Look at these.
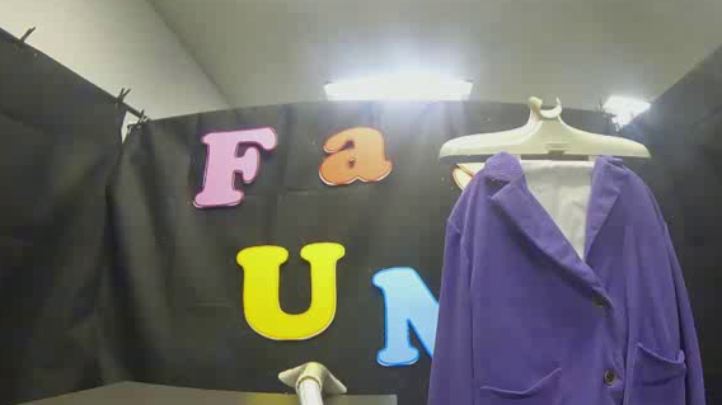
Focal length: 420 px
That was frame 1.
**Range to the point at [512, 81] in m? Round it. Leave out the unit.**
3.3

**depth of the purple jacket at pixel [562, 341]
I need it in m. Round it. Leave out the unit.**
0.5

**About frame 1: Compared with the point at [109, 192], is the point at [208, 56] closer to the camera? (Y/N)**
N.

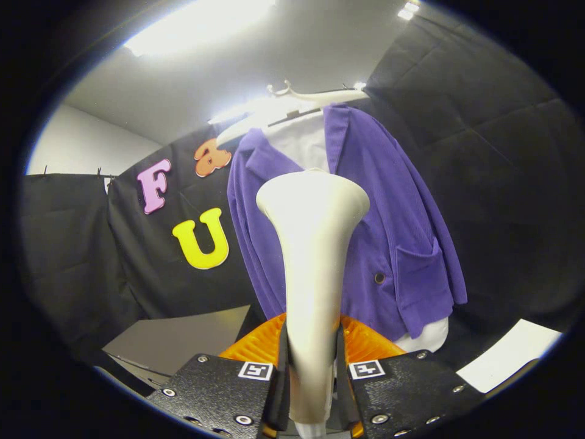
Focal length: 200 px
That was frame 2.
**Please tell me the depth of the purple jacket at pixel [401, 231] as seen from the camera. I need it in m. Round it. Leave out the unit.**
0.3

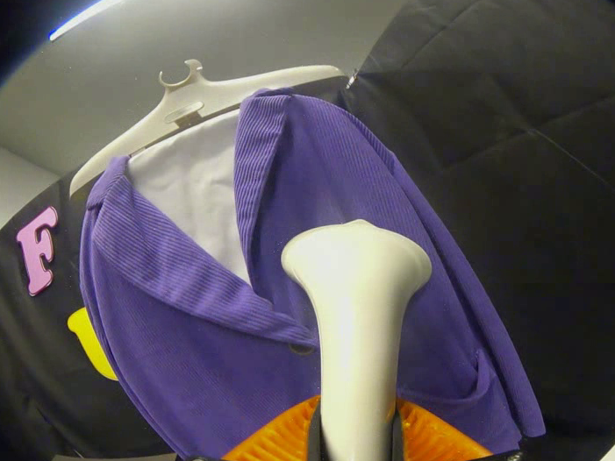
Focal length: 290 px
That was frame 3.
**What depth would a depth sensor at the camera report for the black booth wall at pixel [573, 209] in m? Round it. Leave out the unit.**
0.4

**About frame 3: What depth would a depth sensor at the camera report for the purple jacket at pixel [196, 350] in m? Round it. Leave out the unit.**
0.2

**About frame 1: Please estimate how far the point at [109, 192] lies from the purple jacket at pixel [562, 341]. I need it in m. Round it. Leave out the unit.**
1.4

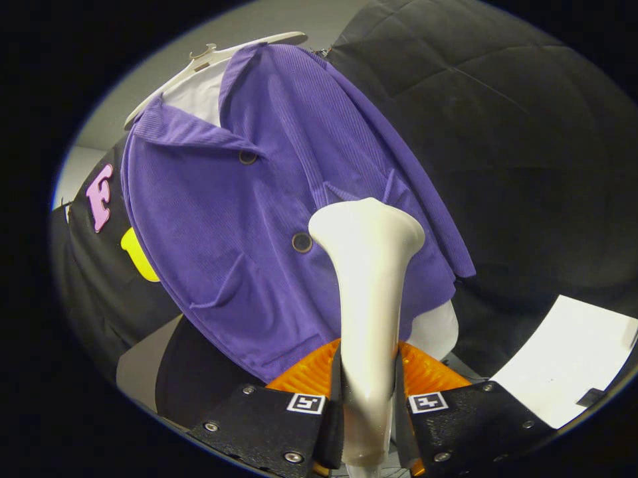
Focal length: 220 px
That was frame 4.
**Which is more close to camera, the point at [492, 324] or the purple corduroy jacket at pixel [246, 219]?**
purple corduroy jacket at pixel [246, 219]

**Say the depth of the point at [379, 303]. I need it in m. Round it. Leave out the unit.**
0.1

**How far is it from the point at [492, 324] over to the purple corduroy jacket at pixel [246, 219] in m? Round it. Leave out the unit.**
1.1

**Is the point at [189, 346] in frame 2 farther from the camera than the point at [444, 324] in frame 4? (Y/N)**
Y.

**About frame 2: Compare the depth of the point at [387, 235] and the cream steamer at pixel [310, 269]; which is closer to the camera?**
cream steamer at pixel [310, 269]

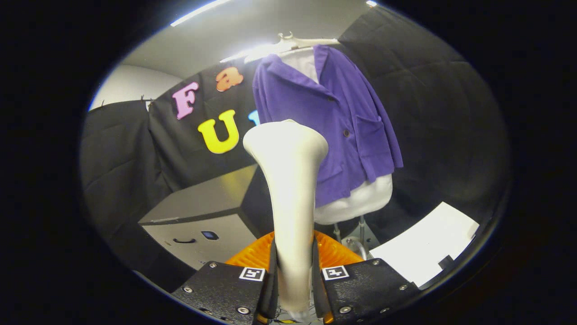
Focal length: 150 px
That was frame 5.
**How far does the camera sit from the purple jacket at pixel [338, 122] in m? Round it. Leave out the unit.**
0.4

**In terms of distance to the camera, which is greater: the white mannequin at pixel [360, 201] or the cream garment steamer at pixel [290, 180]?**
white mannequin

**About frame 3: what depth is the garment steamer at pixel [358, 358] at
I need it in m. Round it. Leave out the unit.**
0.1

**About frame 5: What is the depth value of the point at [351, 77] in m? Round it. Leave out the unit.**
0.4

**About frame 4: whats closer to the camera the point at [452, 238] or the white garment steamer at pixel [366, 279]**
white garment steamer at pixel [366, 279]

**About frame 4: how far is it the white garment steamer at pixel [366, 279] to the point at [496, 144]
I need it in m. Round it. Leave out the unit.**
0.6

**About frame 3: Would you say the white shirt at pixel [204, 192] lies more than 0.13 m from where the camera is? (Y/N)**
Y.

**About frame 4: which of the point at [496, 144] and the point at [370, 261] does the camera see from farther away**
point at [496, 144]

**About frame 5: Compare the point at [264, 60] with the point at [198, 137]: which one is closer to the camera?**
point at [264, 60]

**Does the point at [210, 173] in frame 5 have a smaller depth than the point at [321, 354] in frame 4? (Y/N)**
N.

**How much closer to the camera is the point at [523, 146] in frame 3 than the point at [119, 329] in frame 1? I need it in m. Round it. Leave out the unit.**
0.6

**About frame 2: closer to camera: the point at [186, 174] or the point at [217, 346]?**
point at [217, 346]

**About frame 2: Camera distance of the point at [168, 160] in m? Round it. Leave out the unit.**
1.0

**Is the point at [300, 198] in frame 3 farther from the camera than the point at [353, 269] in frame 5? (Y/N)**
Y.

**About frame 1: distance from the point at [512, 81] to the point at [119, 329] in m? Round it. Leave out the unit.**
3.4

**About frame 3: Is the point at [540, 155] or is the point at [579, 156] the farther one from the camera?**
point at [540, 155]

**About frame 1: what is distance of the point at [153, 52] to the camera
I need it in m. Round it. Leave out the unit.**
2.2

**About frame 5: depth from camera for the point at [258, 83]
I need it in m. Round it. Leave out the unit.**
0.4

